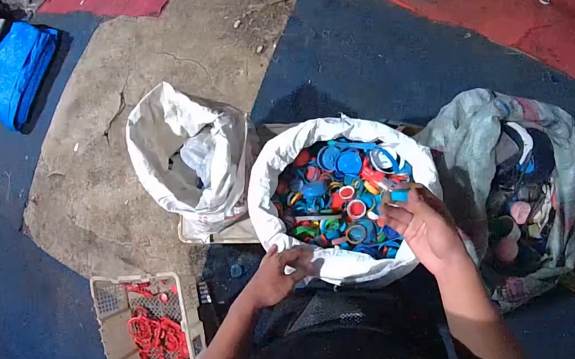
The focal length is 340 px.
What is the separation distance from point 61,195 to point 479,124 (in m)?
1.98

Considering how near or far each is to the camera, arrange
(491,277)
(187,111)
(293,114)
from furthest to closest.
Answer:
(293,114)
(187,111)
(491,277)

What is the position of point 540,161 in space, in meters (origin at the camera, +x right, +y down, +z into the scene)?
(0.669, -0.061, 0.722)

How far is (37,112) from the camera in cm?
164.0

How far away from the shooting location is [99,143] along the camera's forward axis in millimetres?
1607

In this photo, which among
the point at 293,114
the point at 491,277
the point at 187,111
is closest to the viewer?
the point at 491,277

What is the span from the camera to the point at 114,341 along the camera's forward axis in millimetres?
942

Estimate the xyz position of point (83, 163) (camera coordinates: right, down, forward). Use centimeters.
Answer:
(-111.9, -10.3, 160.7)

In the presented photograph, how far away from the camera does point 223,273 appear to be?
147.9 centimetres

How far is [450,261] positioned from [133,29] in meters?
1.90

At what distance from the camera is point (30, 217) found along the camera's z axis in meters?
1.66

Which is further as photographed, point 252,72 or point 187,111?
point 252,72

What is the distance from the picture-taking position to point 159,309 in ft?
3.39

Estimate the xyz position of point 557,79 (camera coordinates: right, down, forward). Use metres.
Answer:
(1.416, -0.573, 1.328)

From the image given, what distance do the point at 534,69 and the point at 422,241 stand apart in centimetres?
156.9

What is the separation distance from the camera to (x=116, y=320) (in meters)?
0.98

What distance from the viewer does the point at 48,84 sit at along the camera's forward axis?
1630 mm

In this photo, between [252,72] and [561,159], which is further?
[252,72]

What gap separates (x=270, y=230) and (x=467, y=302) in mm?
384

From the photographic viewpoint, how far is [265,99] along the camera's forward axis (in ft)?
4.94

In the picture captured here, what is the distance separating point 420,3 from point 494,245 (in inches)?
55.46

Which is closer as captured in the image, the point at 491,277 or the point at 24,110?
the point at 491,277

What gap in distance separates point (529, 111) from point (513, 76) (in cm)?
97.6
